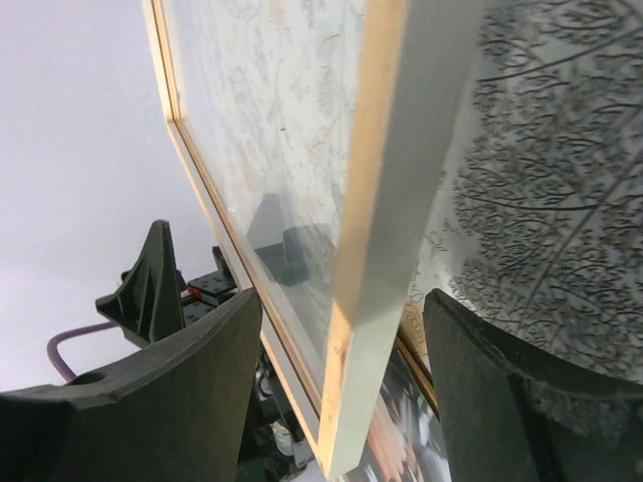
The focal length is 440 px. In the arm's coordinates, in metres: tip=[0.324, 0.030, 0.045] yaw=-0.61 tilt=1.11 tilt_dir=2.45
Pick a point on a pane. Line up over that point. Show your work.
Pane: at (266, 54)
Where the gripper would land: (350, 295)
Offset right in the image ≈ -0.183 m
Offset up in the image ≈ 0.012 m
Image right, in the arm's axes = (cos(yaw), sin(yaw)) = (cos(-0.61), sin(-0.61)) = (0.820, -0.573)
Image up, in the arm's axes = (-sin(yaw), cos(yaw)) = (0.573, 0.820)
Move = offset right × image right + offset up × image up = -0.183 × (0.820, -0.573) + 0.012 × (0.573, 0.820) = (-0.143, 0.115) m
Goal = tip + move = (0.324, 0.030) + (-0.143, 0.115) = (0.181, 0.145) m
Length of the move = √((-0.143)² + 0.115²) = 0.184 m
Lined up before the move (within 0.02 m)? 0.184 ≥ 0.02, so no
